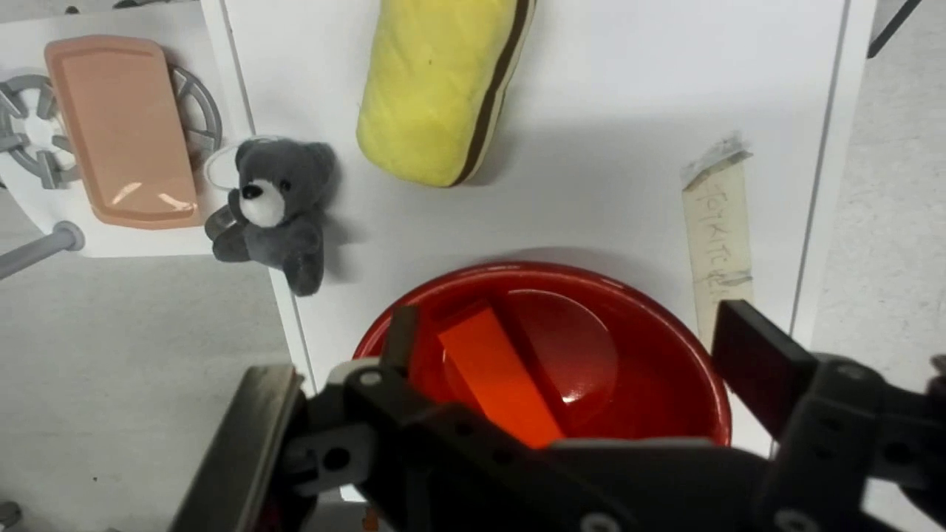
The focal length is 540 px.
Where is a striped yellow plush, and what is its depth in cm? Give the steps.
Pixel: (448, 41)
Edges: (369, 70), (502, 96)
Span in pixels = sqrt((502 - 369)^2 + (96 - 70)^2) = 136 px
Actual span: about 4.7 cm
Depth = focal length * actual span / span in pixels = 540 * 4.7 / 136 = 18.7 cm
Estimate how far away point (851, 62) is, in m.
0.20
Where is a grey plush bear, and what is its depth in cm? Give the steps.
Pixel: (270, 213)
Edges: (262, 263), (275, 140)
Span in pixels = sqrt((275 - 262)^2 + (263 - 140)^2) = 124 px
Actual span: about 5.4 cm
Depth = focal length * actual span / span in pixels = 540 * 5.4 / 124 = 23.5 cm
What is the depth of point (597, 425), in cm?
27.2
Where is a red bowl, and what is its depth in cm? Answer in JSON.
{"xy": [616, 360], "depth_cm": 26.2}
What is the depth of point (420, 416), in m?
0.10
